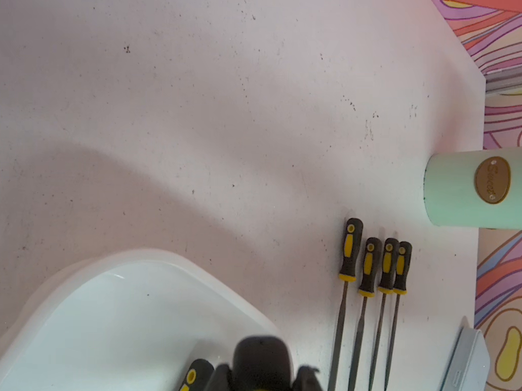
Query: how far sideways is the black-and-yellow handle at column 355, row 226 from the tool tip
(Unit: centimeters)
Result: Right by 9.9 cm.
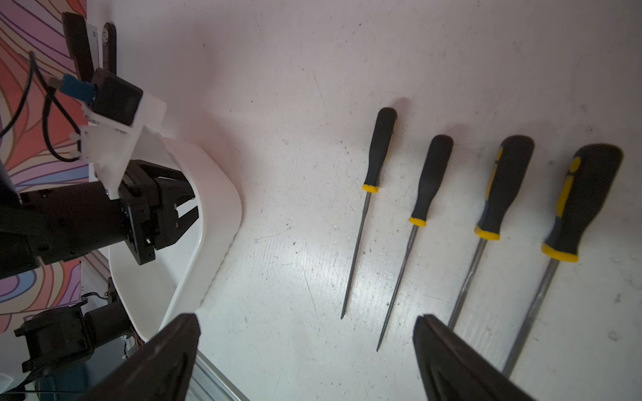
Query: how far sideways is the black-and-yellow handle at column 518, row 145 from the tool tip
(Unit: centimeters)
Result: Right by 12.2 cm.
